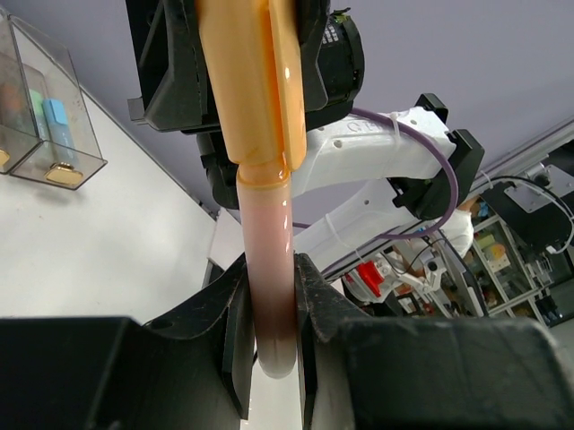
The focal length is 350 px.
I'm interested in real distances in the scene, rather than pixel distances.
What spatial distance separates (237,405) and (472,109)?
76.6 centimetres

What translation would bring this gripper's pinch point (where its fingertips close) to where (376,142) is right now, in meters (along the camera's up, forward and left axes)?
(0.085, 0.161, -0.083)

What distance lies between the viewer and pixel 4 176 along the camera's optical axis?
0.383 m

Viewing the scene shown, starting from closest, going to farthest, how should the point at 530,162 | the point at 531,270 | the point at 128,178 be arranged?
the point at 128,178 < the point at 530,162 < the point at 531,270

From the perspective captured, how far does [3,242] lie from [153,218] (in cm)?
23.7

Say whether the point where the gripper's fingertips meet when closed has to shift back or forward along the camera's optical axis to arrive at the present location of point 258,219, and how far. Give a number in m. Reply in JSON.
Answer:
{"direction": "back", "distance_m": 0.058}

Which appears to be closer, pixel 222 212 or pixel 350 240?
pixel 350 240

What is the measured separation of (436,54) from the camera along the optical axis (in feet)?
2.068

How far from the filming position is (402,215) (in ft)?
1.372

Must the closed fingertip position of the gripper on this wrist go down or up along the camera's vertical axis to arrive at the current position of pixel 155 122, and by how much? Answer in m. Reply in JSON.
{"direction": "up", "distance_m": 0.051}

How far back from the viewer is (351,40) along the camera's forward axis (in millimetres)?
219

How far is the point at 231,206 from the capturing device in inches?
10.63

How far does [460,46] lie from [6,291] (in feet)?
2.453

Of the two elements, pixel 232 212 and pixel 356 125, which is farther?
pixel 232 212

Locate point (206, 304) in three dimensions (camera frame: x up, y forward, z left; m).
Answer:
(-0.021, 0.088, 0.021)

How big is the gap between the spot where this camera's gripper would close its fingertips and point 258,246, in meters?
0.053

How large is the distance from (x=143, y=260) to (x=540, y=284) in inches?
196.77

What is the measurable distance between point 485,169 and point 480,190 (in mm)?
46

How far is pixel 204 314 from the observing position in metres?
0.080

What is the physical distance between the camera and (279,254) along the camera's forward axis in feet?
0.323

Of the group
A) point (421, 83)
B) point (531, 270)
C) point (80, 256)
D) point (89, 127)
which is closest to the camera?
point (80, 256)

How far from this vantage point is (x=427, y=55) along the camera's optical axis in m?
0.632

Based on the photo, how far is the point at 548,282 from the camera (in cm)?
418.7

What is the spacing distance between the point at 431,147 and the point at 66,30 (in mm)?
637

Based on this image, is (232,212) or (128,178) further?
(232,212)

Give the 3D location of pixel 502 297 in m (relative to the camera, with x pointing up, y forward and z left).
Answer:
(-0.971, 4.335, -2.657)

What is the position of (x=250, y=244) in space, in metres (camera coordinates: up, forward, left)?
(-0.007, 0.098, 0.011)
